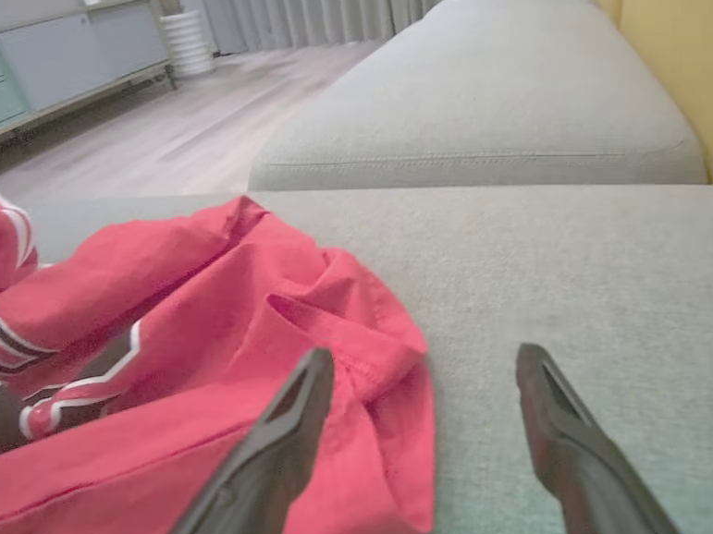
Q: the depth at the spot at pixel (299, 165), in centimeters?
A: 59 centimeters
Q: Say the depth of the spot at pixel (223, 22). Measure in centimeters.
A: 397 centimeters
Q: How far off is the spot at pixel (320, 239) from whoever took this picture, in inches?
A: 12 inches
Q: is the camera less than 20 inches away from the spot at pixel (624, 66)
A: Nope
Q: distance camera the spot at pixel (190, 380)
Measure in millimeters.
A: 197 millimeters
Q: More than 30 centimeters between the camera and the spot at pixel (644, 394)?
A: Nope
